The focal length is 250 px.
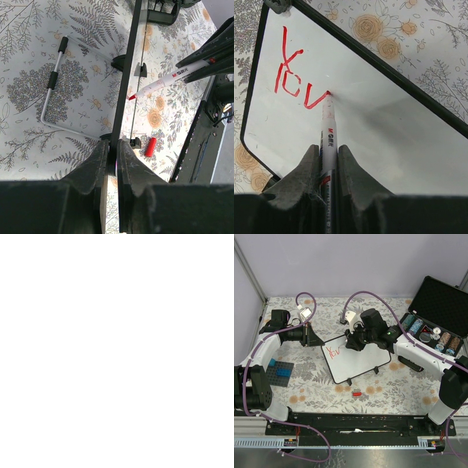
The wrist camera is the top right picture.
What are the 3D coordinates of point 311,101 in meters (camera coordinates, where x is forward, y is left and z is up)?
(0.202, 0.033, 0.013)

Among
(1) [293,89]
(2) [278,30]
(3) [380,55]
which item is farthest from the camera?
(3) [380,55]

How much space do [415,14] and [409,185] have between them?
248 mm

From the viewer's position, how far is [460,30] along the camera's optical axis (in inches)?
13.51

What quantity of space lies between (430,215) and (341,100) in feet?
0.517

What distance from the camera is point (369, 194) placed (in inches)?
3.05

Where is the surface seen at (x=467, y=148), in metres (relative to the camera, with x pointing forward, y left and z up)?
(0.163, -0.073, -0.020)

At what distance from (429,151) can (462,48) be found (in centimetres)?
22.1

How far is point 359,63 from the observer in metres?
0.162

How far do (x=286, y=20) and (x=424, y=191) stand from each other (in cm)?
16.1

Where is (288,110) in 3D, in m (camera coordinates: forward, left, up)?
(0.223, 0.057, 0.006)

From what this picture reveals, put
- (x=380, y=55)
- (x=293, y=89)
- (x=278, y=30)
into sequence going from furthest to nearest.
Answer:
(x=380, y=55), (x=293, y=89), (x=278, y=30)

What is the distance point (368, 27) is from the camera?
0.346 m

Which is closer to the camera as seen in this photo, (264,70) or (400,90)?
(400,90)

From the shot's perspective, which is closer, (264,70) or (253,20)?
(264,70)

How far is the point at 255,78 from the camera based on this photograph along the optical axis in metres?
0.223

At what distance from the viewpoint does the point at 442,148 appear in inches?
6.73

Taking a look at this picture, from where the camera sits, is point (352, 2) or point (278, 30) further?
point (352, 2)

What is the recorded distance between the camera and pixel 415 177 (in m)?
0.188

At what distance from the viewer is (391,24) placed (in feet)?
1.134

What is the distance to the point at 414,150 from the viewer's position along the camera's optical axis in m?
0.180

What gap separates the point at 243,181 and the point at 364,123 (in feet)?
0.733

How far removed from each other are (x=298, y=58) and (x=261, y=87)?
61mm
